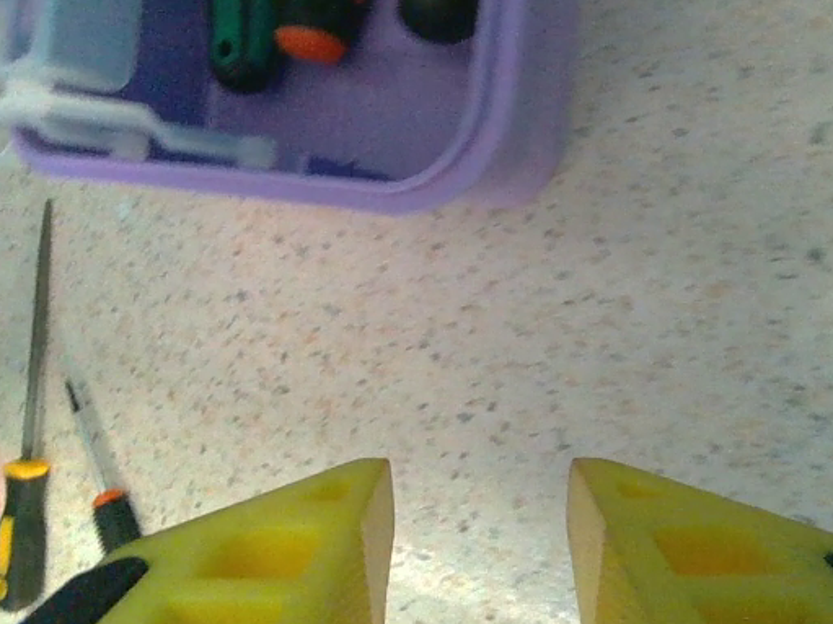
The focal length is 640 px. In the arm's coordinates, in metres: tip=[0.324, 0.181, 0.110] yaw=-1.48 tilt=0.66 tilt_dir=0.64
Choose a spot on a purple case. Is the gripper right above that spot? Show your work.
Purple case: at (520, 69)
Spot straight below the gripper: (606, 401)
Gap right in the picture: about -0.001 m
Gap up in the picture: about 0.073 m
Picture right, in the arm's axes = (cos(yaw), sin(yaw)) = (cos(-1.48), sin(-1.48)) = (0.091, -0.996)
Picture up, in the arm's axes = (-sin(yaw), cos(yaw)) = (0.996, 0.091)
Move = gap right * picture right + gap up * picture up = -0.001 * (0.091, -0.996) + 0.073 * (0.996, 0.091) = (0.073, 0.008) m
Target = tip + move = (0.324, 0.181) + (0.073, 0.008) = (0.397, 0.189) m
Distance to move = sqrt(0.073^2 + 0.008^2) = 0.073 m
Lined up (within 0.02 m)? 0.073 >= 0.02, so no
